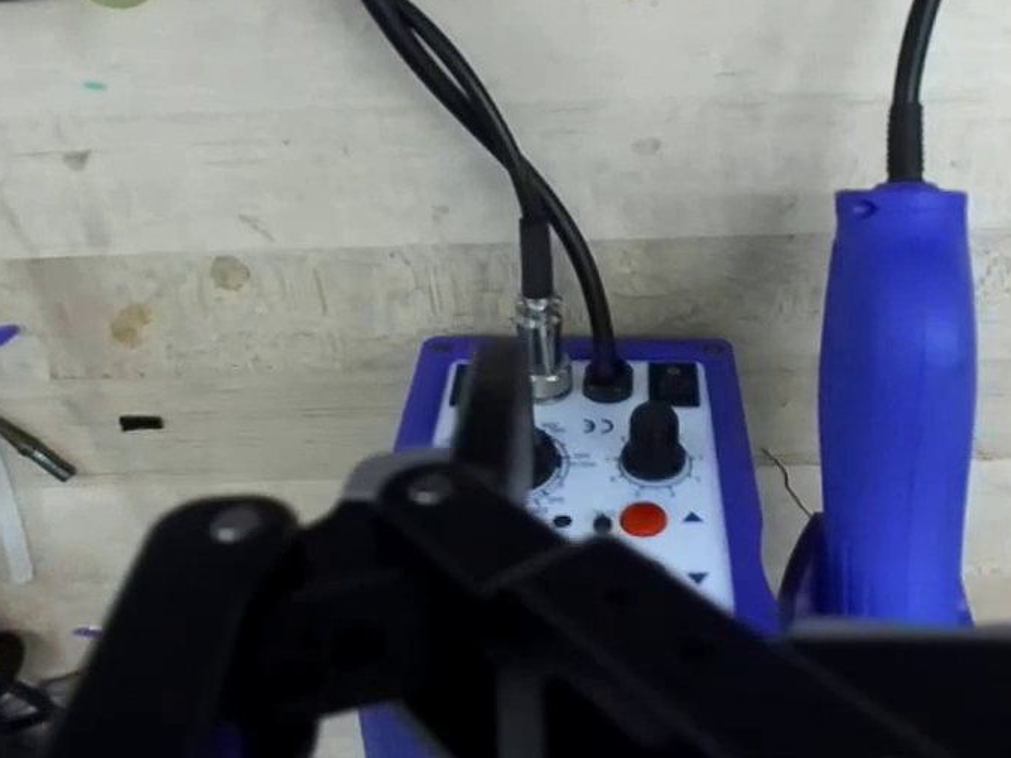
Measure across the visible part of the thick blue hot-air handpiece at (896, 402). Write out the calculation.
Actual size ≈ 3.7 cm
Edge pixels: (819, 401), (973, 404)
Size in the image = √((973 − 819)² + (404 − 401)²) = 154 px
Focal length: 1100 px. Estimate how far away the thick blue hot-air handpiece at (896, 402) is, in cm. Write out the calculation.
Depth = focal length × actual size ÷ size in the image = 1100 × 3.7 ÷ 154 = 26.4 cm
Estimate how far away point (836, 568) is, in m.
0.28
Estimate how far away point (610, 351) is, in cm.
33.0
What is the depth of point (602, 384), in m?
0.33
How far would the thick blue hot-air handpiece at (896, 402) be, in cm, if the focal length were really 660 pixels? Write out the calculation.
Depth = focal length × actual size ÷ size in the image = 660 × 3.7 ÷ 154 = 15.9 cm
